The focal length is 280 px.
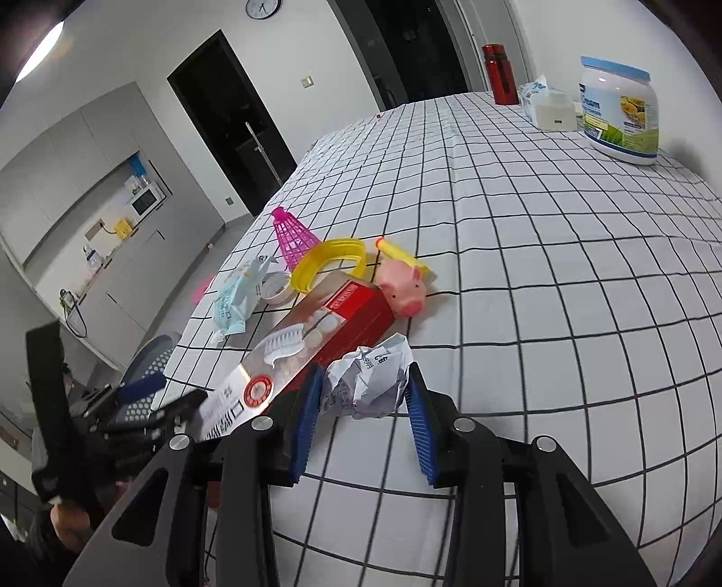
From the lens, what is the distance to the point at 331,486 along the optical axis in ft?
0.460

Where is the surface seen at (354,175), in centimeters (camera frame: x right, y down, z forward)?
(-1.4, -22.9, 44.2)

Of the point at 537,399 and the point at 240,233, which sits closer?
the point at 537,399

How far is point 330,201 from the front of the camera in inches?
15.76

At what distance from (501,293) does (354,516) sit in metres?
0.176

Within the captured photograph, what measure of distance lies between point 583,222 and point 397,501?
0.276m

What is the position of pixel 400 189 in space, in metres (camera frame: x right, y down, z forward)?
(0.050, -0.157, 0.344)

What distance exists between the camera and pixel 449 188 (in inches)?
11.92

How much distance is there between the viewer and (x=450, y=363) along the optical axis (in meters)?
0.167

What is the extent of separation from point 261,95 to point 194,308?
192.0cm

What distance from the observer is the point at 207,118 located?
6.704ft

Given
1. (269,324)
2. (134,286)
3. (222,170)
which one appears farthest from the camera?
(222,170)

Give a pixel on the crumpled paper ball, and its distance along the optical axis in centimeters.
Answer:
[368,382], 10.7 centimeters

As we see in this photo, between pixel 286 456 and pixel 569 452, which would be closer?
pixel 286 456

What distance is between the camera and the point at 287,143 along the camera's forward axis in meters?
2.132

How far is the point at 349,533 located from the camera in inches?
4.60

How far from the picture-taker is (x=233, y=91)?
75.83 inches

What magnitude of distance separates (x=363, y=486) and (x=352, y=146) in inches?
27.01
